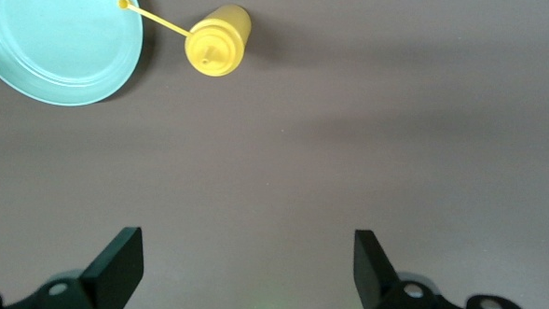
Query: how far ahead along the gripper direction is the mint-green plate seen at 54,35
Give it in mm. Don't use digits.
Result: two hundred seventy-seven millimetres
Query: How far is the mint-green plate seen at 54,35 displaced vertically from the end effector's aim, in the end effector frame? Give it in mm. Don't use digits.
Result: up by one hundred thirteen millimetres
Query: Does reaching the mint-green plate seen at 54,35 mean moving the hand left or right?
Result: left
